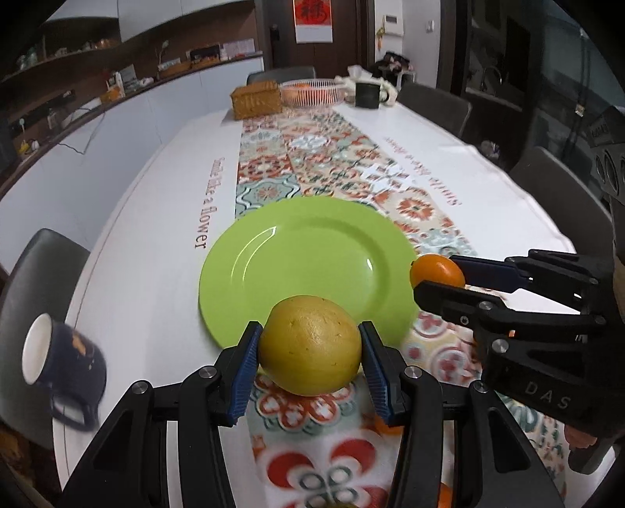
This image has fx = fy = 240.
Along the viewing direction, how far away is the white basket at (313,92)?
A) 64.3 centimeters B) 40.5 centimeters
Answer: A) 64.3 centimeters
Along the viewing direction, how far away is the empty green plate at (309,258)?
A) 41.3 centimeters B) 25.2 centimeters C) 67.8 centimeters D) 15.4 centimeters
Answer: B) 25.2 centimeters
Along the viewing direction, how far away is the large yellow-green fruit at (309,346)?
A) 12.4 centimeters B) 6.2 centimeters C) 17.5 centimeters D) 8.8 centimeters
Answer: D) 8.8 centimeters
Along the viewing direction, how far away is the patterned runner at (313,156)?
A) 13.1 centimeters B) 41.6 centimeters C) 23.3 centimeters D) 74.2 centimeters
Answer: B) 41.6 centimeters
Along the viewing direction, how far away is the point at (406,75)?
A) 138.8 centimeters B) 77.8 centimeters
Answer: A) 138.8 centimeters
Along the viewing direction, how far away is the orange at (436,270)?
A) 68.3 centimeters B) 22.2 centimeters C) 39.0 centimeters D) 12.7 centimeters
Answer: D) 12.7 centimeters
